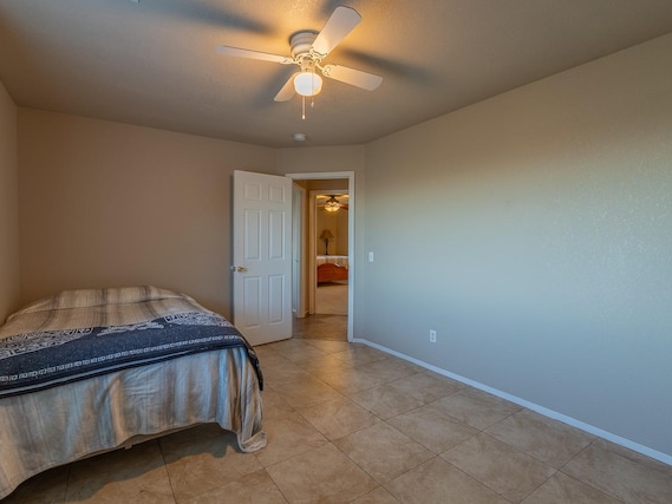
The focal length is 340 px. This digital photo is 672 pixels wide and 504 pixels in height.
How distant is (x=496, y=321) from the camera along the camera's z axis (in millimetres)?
2797

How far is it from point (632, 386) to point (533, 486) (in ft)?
3.11

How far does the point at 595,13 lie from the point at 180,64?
7.80ft

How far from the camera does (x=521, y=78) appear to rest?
2.46m

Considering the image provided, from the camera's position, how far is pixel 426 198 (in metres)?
3.34

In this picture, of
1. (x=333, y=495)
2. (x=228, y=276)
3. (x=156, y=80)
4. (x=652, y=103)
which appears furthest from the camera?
(x=228, y=276)

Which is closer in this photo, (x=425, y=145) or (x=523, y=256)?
(x=523, y=256)

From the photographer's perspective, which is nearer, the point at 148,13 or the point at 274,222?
the point at 148,13

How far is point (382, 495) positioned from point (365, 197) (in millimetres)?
3045

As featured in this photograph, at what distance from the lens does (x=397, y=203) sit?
12.0ft

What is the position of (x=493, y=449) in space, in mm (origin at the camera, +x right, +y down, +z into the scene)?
(948, 1195, 2086)

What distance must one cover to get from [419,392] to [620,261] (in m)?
1.68

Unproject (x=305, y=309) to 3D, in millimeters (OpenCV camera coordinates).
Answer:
(-522, 964, 5630)

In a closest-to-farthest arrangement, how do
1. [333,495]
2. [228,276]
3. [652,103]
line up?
[333,495] < [652,103] < [228,276]

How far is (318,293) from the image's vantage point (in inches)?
311

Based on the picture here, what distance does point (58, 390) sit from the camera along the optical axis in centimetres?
159

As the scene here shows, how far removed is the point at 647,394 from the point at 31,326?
149 inches

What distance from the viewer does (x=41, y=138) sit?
2.93 metres

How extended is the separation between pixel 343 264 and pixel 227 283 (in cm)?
599

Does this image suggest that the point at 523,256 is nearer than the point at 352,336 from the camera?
Yes

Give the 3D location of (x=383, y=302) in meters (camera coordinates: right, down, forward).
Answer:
(0.53, 0.58, 3.88)

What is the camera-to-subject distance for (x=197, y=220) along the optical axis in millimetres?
3731

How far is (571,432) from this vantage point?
7.51 feet
